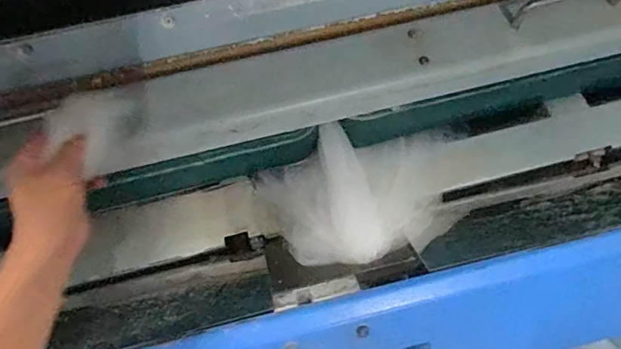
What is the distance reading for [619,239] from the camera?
1.841ft

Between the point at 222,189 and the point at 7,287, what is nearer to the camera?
the point at 7,287

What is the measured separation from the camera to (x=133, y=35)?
585mm

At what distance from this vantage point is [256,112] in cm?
55.8

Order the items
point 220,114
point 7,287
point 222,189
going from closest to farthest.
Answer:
point 7,287
point 220,114
point 222,189

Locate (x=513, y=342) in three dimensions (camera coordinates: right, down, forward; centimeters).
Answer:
(24.2, 20.0, 58.7)

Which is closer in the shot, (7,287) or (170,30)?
(7,287)

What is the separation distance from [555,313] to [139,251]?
1.737 feet

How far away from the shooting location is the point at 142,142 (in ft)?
1.826

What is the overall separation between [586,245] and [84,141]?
0.539 m

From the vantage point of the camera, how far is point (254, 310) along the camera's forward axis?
55.7cm

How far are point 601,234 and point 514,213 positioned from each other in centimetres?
10.2

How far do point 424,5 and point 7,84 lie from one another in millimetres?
526

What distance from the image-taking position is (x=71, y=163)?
1.404 ft

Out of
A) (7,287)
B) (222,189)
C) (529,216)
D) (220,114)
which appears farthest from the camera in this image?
(222,189)

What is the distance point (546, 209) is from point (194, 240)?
1.532ft

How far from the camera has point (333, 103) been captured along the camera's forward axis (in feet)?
1.914

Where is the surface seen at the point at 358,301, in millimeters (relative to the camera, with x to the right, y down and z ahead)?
(54, 143, 556)

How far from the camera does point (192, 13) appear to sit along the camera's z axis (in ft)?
1.914

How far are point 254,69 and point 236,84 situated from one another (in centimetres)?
2.7

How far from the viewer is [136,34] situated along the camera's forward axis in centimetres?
58.4

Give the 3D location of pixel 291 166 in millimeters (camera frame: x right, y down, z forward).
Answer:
(-28, -11, 705)
